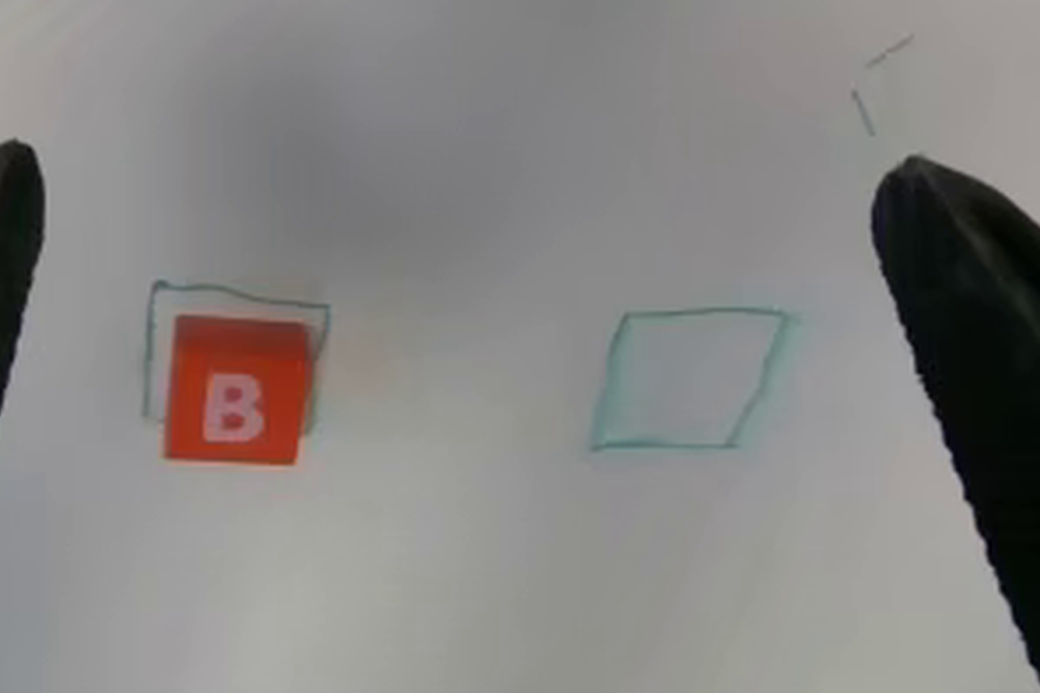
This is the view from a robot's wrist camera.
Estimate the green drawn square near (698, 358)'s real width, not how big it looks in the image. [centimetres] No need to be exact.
4 cm

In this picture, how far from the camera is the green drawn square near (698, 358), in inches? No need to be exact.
11 in

